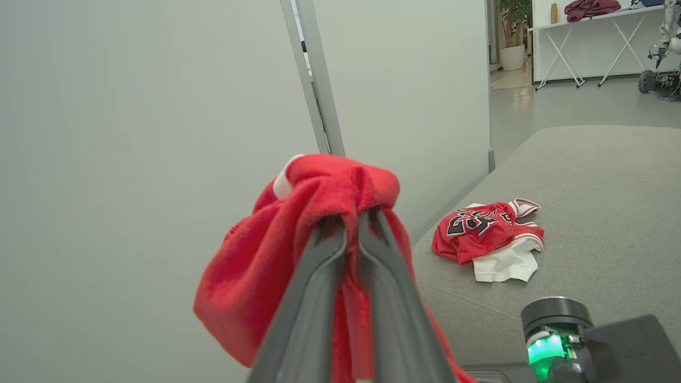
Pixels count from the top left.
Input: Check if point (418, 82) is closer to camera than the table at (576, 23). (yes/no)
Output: Yes
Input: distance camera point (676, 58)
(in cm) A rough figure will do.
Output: 241 centimeters
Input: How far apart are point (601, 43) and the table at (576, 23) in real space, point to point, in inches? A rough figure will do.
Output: 14 inches
